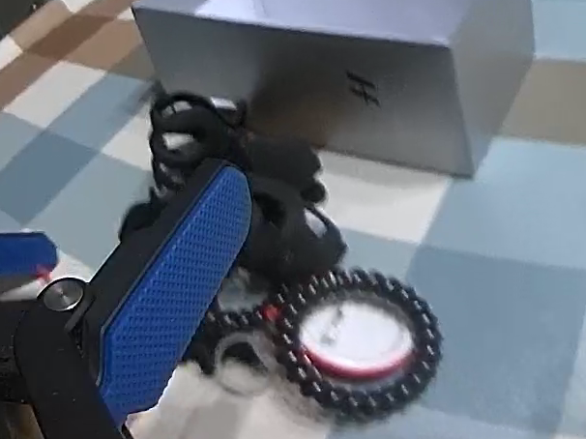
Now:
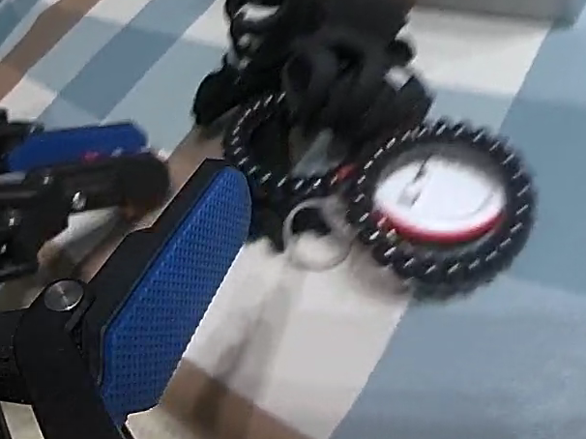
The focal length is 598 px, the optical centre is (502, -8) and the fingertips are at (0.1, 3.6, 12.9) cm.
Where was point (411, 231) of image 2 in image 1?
[331, 367]
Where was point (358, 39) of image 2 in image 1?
[278, 190]
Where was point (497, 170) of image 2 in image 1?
[405, 315]
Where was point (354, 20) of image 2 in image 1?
[274, 172]
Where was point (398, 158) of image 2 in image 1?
[318, 302]
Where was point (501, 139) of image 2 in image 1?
[407, 287]
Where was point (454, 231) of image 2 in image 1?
[369, 368]
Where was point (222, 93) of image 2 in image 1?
[147, 223]
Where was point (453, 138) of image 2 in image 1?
[365, 286]
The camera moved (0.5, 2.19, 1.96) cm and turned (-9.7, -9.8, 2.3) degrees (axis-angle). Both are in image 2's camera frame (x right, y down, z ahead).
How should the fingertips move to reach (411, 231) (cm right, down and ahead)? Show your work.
In image 1: (331, 367)
Lens distortion: too large to triangulate
Depth by eye ≈ 14.7 cm
Right of the camera ≈ -2.4 cm
Down from the camera ≈ 6.3 cm
From the fingertips = (right, down, depth) - fingertips = (-2.4, 6.3, 14.7) - (0.1, 3.6, 12.9) = (-2.5, 2.7, 1.8) cm
If I closed now, would that point be between the fingertips? no
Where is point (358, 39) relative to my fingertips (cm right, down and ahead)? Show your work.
In image 1: (278, 190)
Lens distortion: too large to triangulate
Depth by eye ≈ 19.0 cm
Right of the camera = (x - centre x) * depth / focal length = (358 - 502) * 19.0 / 598 = -4.6 cm
Down from the camera = (y - centre y) * depth / focal length = (39 - (-8)) * 19.0 / 598 = 1.5 cm
From the fingertips = (right, down, depth) - fingertips = (-4.6, 1.5, 19.0) - (0.1, 3.6, 12.9) = (-4.7, -2.1, 6.1) cm
If I closed now, would that point be between the fingertips? no
